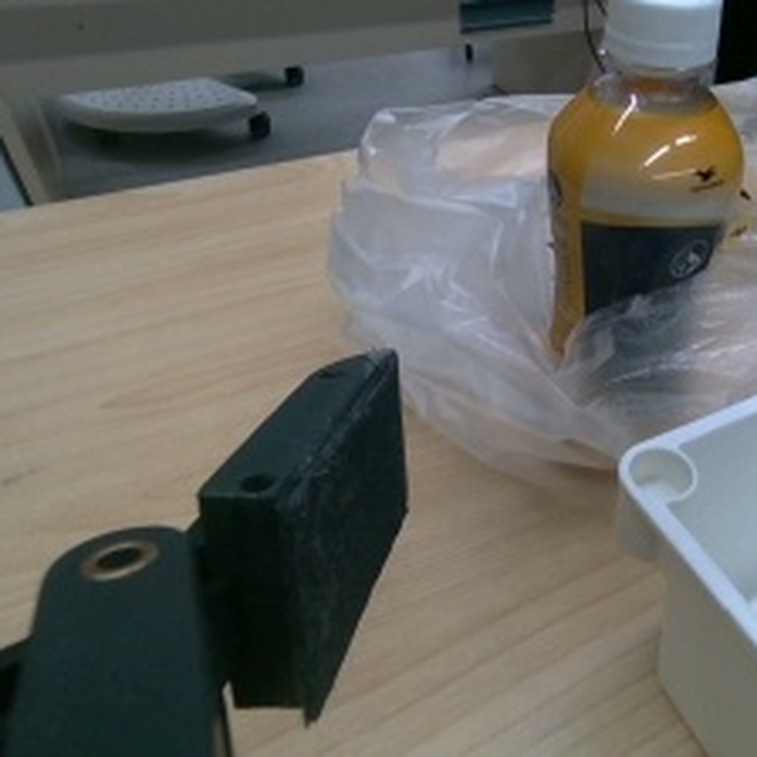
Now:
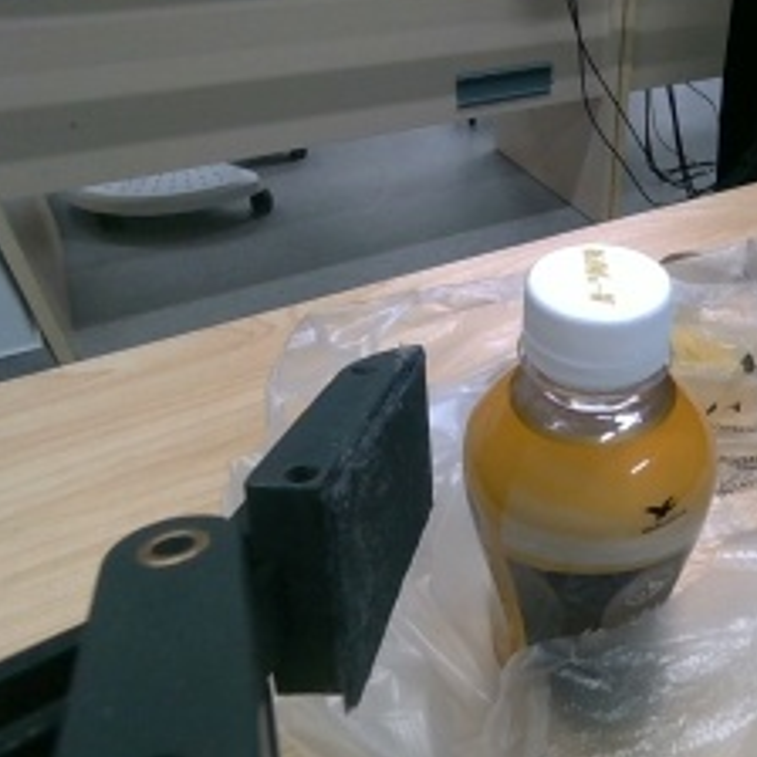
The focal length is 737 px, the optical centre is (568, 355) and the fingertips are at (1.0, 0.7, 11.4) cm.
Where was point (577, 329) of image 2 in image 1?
[654, 12]
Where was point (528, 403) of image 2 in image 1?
[606, 92]
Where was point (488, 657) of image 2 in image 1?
[546, 351]
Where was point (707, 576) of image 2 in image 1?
[733, 260]
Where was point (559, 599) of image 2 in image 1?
[619, 262]
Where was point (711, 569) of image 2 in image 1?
[737, 253]
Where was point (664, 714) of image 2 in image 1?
[699, 339]
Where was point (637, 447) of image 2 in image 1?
[686, 123]
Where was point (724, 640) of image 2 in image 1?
[748, 295]
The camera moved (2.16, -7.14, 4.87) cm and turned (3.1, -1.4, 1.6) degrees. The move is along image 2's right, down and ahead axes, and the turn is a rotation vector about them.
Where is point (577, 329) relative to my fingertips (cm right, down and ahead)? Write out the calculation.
Match in image 1: (654, 12)
Lens distortion: small
Without the rotation = (654, 12) rotated by (-3.1, 1.4, -1.6) degrees = (661, 56)
Disparity in y = 56 - 329 = -273 px
Pixels from centre = 56 - 355 = -299 px
Depth = (focal length × move down - pixels from centre × move ahead) / disparity = (737 × (-7.14) - (-299) × 4.87) / (-273) = (-5262.18 - (-1456.13)) / (-273) = -3806.05 / (-273) = 13.9 cm
Right of the camera = (x - centre x) × depth / focal length = (577 - 568) × 13.9 / 737 = 0.2 cm
Down from the camera = (y - centre y) × depth / focal length = (329 - 355) × 13.9 / 737 = -0.5 cm
Offset = (right, down, depth) - fingertips = (0.2, -0.5, 13.9) - (1.0, 0.7, 11.4) = (-0.8, -1.2, 2.5) cm
Between the fingers? no
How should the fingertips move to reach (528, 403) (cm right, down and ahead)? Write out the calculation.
Match in image 1: (606, 92)
Lens distortion: small
Without the rotation = (606, 92) rotated by (-3.1, 1.4, -1.6) degrees = (617, 135)
Disparity in y = 135 - 403 = -268 px
Pixels from centre = 135 - 355 = -220 px
Depth = (focal length × move down - pixels from centre × move ahead) / disparity = (737 × (-7.14) - (-220) × 4.87) / (-268) = (-5262.18 - (-1071.4)) / (-268) = -4190.78 / (-268) = 15.6 cm
Right of the camera = (x - centre x) × depth / focal length = (528 - 568) × 15.6 / 737 = -0.8 cm
Down from the camera = (y - centre y) × depth / focal length = (403 - 355) × 15.6 / 737 = 1.0 cm
Offset = (right, down, depth) - fingertips = (-0.8, 1.0, 15.6) - (1.0, 0.7, 11.4) = (-1.8, 0.3, 4.2) cm
Between the fingers? no
